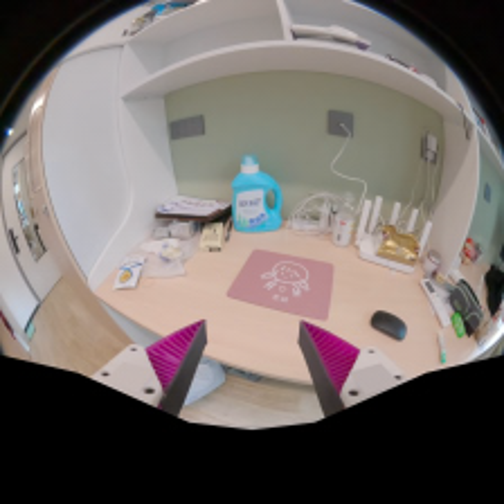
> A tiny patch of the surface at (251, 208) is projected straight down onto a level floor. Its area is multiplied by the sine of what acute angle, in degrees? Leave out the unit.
3
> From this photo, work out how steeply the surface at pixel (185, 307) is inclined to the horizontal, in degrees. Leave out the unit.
0
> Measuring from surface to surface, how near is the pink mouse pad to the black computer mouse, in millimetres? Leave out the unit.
116
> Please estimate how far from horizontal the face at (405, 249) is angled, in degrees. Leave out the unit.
58
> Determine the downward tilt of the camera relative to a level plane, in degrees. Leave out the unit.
37
